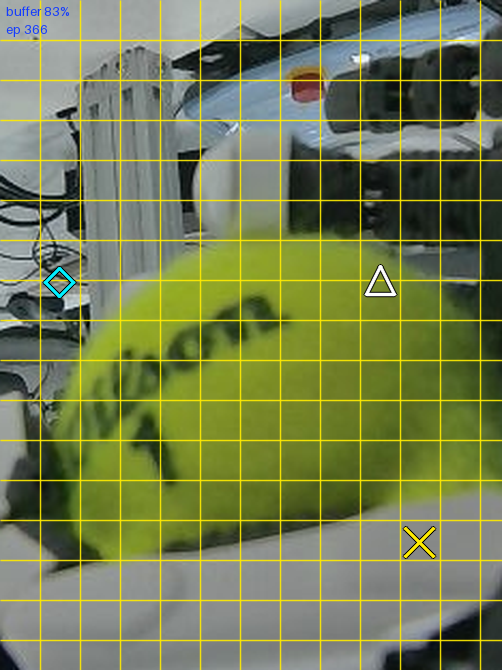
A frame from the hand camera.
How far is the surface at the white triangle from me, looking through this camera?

About 4.4 inches.

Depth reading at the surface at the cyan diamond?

About 40.3 inches.

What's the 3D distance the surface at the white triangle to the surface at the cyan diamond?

About 36.9 inches.

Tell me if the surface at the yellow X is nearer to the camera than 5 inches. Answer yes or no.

Yes.

